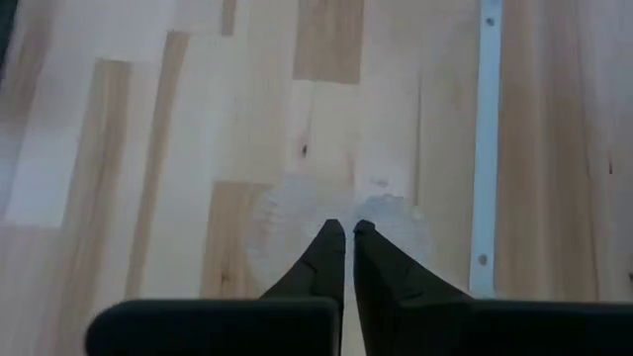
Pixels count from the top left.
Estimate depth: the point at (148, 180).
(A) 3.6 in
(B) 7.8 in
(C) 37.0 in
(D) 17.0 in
(B)
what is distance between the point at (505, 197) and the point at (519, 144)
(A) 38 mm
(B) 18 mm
(A)
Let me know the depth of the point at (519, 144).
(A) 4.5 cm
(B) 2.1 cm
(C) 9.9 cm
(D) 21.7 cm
(D)
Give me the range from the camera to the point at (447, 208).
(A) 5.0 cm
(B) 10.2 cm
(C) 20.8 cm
(C)
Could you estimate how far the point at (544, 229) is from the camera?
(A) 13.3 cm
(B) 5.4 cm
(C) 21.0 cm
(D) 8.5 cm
(C)
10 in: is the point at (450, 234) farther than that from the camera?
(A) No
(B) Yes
(A)
